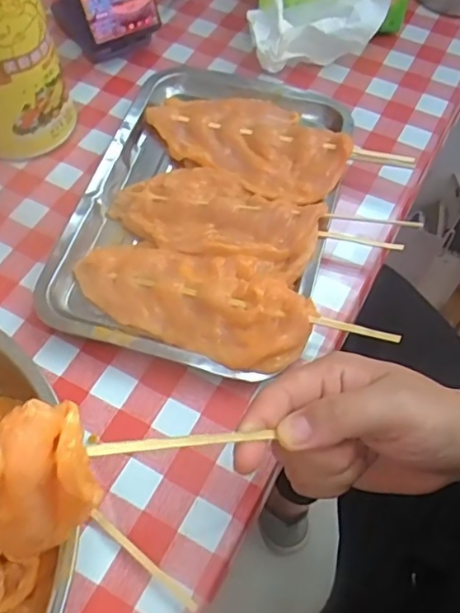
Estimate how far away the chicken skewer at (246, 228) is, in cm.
45.8
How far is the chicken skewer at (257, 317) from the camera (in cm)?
41.9
